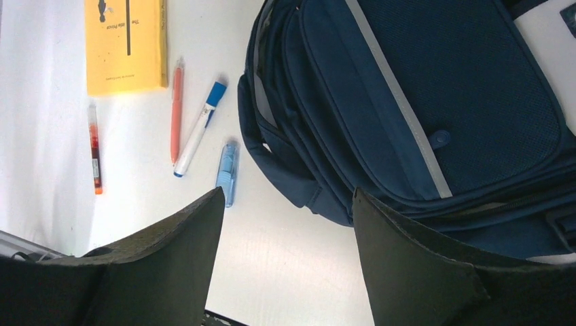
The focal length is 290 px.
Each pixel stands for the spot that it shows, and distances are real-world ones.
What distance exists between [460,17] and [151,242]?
28.6 centimetres

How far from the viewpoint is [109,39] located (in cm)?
44.4

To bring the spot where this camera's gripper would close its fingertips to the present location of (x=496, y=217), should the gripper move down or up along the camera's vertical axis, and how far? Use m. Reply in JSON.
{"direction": "down", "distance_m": 0.029}

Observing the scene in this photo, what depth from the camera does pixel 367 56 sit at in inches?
10.34

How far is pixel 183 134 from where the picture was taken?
16.59 inches

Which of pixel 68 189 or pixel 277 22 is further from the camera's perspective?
pixel 68 189

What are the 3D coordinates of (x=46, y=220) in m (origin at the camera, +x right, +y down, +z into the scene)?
(-0.442, 0.104, 0.524)

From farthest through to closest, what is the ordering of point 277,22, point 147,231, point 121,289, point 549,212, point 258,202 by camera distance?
1. point 258,202
2. point 277,22
3. point 549,212
4. point 147,231
5. point 121,289

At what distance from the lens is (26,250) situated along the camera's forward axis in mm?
541

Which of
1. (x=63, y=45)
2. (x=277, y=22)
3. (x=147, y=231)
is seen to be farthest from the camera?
(x=63, y=45)

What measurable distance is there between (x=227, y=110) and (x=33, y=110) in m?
0.402

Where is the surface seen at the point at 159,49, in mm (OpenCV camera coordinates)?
(-187, -163, 415)

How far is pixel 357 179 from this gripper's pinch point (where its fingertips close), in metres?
0.147

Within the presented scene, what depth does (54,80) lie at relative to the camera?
19.90 inches

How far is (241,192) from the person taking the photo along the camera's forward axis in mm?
393

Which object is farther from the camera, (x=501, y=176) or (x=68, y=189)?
(x=68, y=189)

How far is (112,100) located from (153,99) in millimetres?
84

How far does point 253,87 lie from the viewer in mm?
291

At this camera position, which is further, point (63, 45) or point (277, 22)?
point (63, 45)

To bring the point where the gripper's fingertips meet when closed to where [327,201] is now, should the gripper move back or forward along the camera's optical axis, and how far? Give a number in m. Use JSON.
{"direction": "forward", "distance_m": 0.148}

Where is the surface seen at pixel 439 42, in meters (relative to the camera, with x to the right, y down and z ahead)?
(0.129, -0.105, 0.252)

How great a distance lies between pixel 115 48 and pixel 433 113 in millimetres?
451

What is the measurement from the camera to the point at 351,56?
26.7 centimetres

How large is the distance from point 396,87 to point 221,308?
1.195 ft

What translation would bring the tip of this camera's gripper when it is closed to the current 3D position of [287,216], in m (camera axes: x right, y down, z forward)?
(-0.002, 0.052, 0.223)

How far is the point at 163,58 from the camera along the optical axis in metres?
0.419

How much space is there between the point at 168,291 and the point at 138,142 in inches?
16.68
